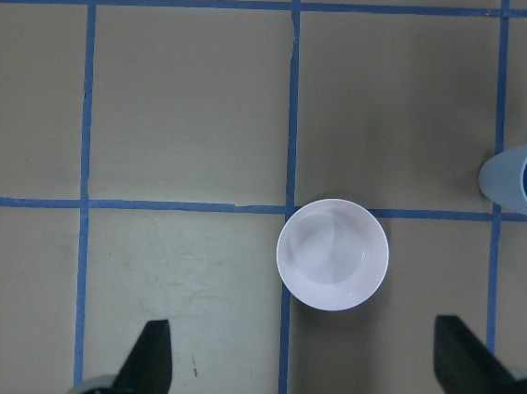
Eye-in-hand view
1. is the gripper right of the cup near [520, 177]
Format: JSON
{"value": false}
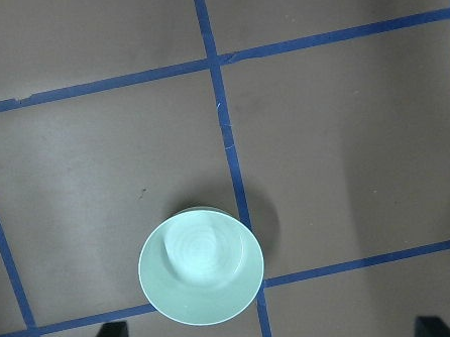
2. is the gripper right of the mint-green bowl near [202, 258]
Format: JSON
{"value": true}
